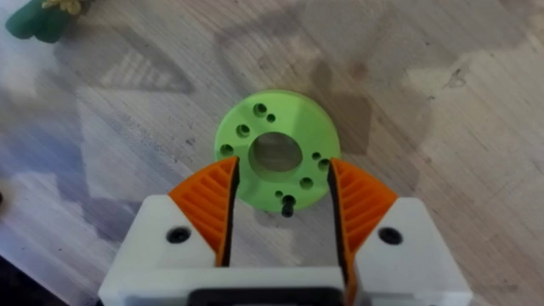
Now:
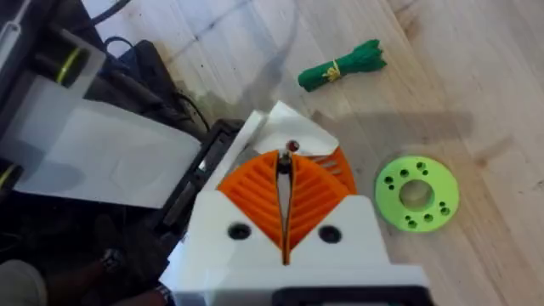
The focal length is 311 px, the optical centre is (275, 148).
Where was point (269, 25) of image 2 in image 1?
out of view
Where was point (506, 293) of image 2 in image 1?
[446, 241]
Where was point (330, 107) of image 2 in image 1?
[100, 57]
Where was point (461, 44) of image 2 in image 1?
out of view
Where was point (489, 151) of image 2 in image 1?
[364, 47]
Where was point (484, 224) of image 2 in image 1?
[391, 162]
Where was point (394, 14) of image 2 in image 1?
out of view
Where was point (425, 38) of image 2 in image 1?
out of view
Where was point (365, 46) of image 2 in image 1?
out of view
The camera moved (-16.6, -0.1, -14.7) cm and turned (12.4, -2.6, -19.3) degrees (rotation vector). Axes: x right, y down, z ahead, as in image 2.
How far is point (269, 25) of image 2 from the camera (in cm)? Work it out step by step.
Same point in image 1: out of view, so can't triangulate
Depth ≈ 39.9 cm
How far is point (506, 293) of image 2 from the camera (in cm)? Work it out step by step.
Same point in image 1: (446, 241)
Lens distortion: small
Without the rotation = (446, 241) rotated by (-12.4, 2.6, 19.3) degrees = (428, 388)
Disparity in y = 388 − 293 = 95 px
Pixels from centre = 388 − 148 = 240 px
Depth = (focal length × move down − pixels from centre × move ahead) / disparity = (311 × (-0.1) − 240 × (-14.7)) / 95 = (-31.1 − (-3528)) / 95 = 3496.9 / 95 = 36.8 cm
